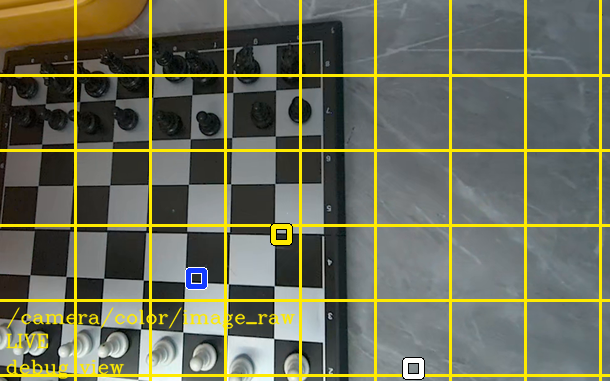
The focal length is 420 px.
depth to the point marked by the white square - 11.4 in
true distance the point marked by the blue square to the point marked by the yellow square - 2.6 in
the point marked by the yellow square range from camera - 11.3 in
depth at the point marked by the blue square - 11.3 in
